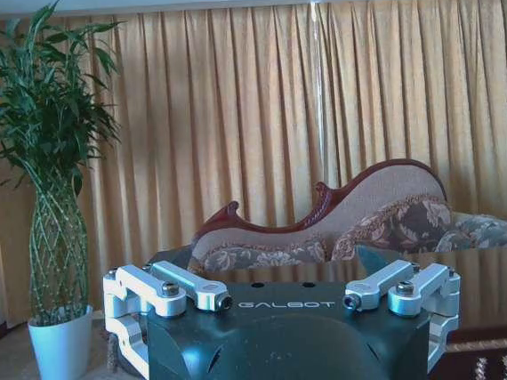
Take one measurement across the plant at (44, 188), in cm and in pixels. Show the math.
Actual span ≈ 172.6 cm
Edges: (44, 6), (44, 325)
Span in pixels = 325 - 6 = 319 px
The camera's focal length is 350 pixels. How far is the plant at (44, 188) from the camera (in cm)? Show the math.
Distance from the camera = focal length · actual span / span in pixels = 350 · 172.6 / 319 = 189.4 cm
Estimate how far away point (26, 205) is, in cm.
263.6
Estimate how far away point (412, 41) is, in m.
2.826
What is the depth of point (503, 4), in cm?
284.3
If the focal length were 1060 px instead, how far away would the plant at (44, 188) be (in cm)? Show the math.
Distance from the camera = focal length · actual span / span in pixels = 1060 · 172.6 / 319 = 573.5 cm
